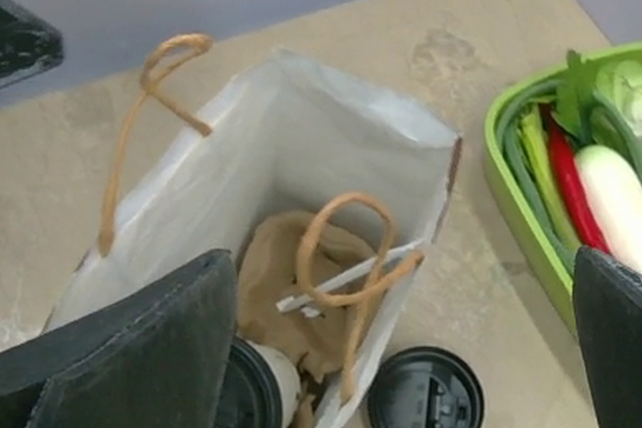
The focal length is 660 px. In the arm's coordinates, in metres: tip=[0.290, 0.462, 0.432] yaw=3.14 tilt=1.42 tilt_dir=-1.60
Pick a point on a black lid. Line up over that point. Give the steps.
Black lid: at (427, 397)
Where the gripper would land: (340, 411)
Error right in the picture ≈ 0.088 m
Error up in the picture ≈ 0.064 m
Picture right, in the arm's axes = (cos(yaw), sin(yaw)) = (cos(3.14), sin(3.14)) = (-1.000, 0.002)
Picture up, in the arm's axes = (-sin(yaw), cos(yaw)) = (-0.002, -1.000)
Move = error right * picture right + error up * picture up = 0.088 * (-1.000, 0.002) + 0.064 * (-0.002, -1.000) = (-0.088, -0.064) m
New position = tip + move = (0.290, 0.462) + (-0.088, -0.064) = (0.202, 0.398) m
Length of the move = sqrt((-0.088)^2 + (-0.064)^2) = 0.109 m
Lined up already (within 0.02 m)? 0.109 >= 0.02, so no
